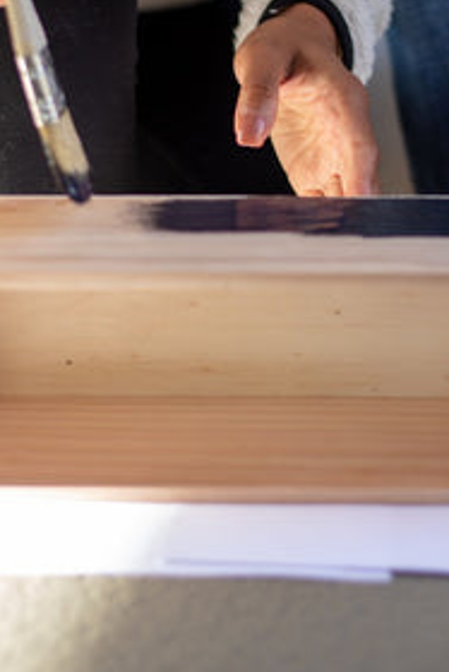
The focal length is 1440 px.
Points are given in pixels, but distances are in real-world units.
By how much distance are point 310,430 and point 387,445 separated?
44mm

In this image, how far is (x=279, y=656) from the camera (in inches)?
26.4

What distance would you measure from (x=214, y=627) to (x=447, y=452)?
0.18m

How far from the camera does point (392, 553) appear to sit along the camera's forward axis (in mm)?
734

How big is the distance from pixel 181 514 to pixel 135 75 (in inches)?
21.9

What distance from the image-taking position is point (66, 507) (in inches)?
30.6

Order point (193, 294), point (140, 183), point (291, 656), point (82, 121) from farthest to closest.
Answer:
point (140, 183) > point (82, 121) > point (193, 294) > point (291, 656)

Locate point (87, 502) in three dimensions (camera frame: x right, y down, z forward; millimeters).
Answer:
(-73, 89, 778)

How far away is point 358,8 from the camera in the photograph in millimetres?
1102

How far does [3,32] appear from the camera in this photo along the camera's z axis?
3.45 ft

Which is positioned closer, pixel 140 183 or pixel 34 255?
pixel 34 255

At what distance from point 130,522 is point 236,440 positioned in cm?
8

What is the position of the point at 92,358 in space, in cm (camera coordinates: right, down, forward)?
(-8, 1, 84)

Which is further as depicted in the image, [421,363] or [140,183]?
[140,183]

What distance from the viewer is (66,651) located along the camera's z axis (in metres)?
0.68

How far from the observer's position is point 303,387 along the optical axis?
0.84 meters

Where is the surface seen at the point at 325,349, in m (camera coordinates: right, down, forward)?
(0.06, 0.01, 0.83)

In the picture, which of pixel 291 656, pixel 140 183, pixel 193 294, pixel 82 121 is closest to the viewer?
pixel 291 656

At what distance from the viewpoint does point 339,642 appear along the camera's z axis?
680 mm

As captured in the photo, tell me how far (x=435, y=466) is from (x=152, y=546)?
0.53ft

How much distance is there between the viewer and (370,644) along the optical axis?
0.68 metres

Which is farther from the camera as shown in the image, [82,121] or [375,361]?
[82,121]
